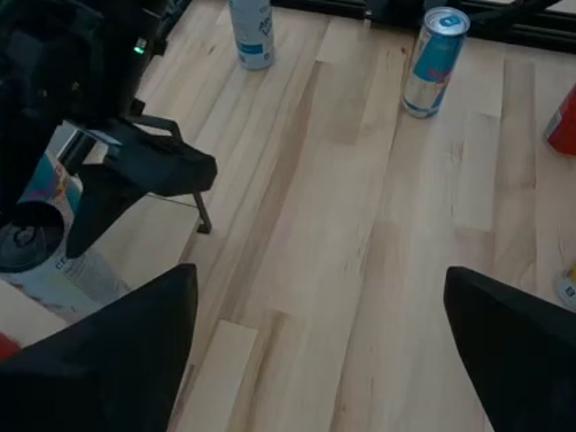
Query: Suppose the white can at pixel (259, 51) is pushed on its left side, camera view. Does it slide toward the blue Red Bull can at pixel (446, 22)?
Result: Yes
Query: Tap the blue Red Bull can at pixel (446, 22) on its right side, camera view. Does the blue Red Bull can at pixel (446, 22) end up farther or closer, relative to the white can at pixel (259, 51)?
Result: Closer
